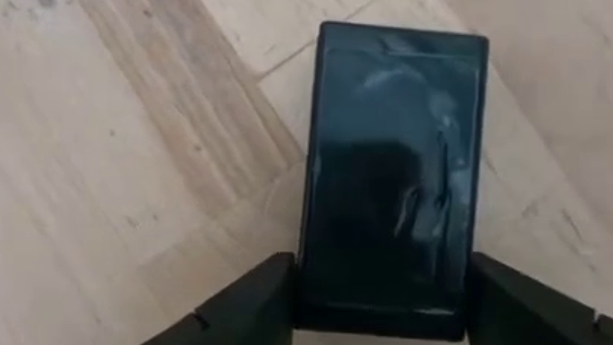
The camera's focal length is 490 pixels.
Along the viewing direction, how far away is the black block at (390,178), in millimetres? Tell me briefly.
Depth: 96 mm.

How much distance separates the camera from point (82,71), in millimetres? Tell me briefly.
The camera is 117 mm from point (82,71).

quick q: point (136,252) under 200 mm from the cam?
Yes.

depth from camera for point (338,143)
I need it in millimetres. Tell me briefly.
98 mm, roughly.

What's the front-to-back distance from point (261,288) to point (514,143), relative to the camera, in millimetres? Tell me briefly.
Roughly 28 mm.

